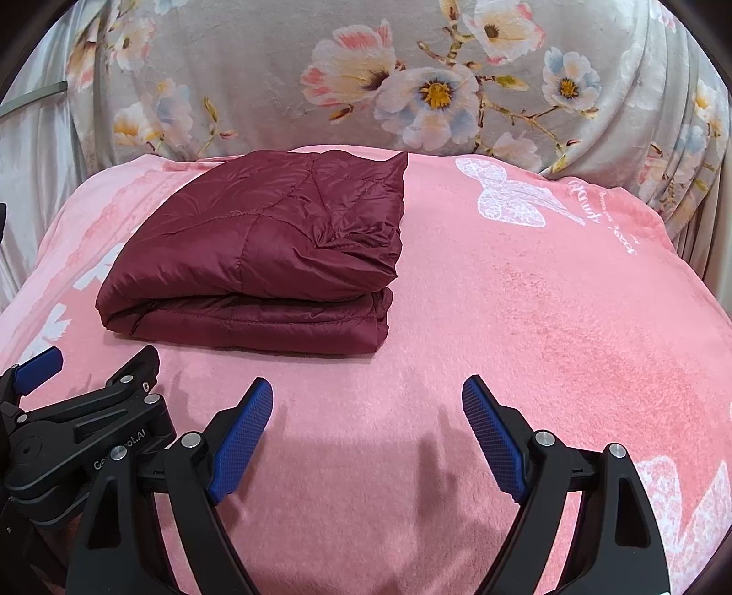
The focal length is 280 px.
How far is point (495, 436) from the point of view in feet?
0.257

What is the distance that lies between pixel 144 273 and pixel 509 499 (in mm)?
257

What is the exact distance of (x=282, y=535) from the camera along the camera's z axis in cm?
9.6

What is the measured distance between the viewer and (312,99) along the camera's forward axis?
0.445 metres

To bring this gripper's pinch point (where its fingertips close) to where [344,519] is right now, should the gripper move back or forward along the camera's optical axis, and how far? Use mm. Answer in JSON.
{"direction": "back", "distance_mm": 24}

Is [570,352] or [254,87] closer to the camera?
[570,352]

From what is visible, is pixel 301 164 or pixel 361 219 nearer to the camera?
pixel 361 219

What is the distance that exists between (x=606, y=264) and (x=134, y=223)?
77.2 cm

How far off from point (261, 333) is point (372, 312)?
72 mm

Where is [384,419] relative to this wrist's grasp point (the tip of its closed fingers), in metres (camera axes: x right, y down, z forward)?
(0.008, 0.025, 0.019)

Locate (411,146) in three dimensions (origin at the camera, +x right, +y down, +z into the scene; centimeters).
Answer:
(9.4, -35.1, 54.4)

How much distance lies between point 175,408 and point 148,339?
3.20 inches

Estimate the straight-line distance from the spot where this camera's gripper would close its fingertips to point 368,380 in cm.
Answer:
3.9

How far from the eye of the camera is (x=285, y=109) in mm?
460

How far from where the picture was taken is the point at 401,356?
0.182 metres

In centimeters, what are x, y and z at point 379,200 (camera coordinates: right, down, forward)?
(0.9, -8.1, 20.7)

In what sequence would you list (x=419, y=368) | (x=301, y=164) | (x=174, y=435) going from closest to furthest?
(x=174, y=435) → (x=419, y=368) → (x=301, y=164)

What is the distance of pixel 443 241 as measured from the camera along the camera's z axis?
0.299 metres

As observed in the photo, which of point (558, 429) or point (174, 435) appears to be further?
point (558, 429)

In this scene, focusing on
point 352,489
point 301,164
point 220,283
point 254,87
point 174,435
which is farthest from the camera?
point 254,87

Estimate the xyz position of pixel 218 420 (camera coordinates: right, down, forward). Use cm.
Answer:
(-5.0, 3.8, 8.0)

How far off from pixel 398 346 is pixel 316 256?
3.17 inches

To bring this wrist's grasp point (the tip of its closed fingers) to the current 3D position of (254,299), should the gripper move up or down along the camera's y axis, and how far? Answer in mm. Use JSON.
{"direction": "up", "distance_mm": 42}

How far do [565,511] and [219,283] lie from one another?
0.240 meters

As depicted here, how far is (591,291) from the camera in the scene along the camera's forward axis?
0.775ft

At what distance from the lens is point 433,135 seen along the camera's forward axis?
516 millimetres

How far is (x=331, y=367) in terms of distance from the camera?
0.175 meters
